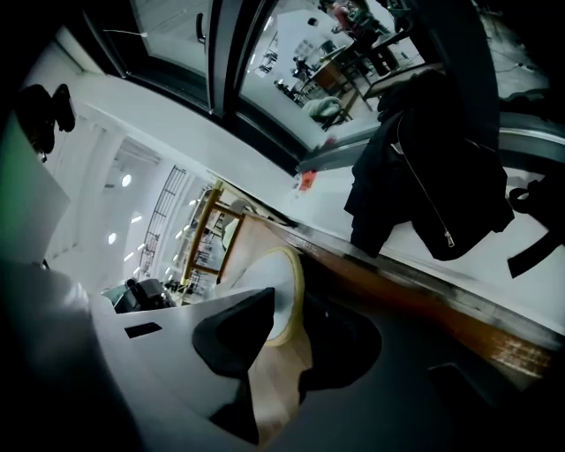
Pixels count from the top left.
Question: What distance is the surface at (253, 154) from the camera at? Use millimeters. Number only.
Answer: 754

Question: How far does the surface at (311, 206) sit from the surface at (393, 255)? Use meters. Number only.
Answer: 0.442

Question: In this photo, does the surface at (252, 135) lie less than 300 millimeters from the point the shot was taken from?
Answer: No.

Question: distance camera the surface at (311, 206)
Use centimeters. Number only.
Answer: 66.3

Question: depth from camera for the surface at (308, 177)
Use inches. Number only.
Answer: 30.9

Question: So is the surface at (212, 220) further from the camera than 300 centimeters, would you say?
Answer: No.

